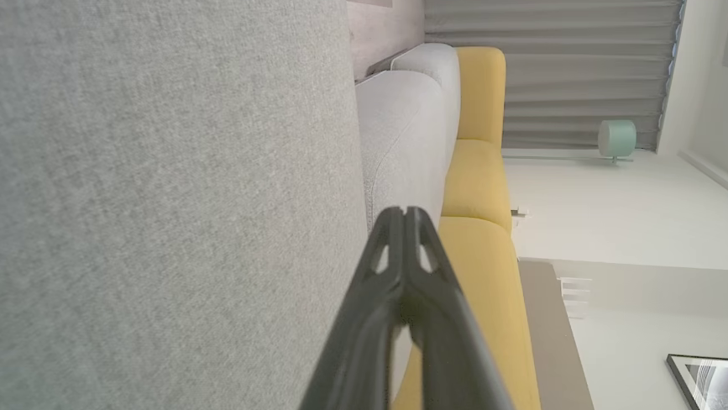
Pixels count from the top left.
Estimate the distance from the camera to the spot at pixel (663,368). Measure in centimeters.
152 cm from the camera.
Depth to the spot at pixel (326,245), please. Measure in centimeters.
Depth: 29 cm.
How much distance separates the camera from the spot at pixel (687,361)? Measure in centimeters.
Maybe 150 cm.
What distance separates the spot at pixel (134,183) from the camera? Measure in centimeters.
Around 14 cm.
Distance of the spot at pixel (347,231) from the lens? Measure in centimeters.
The depth is 34 cm.
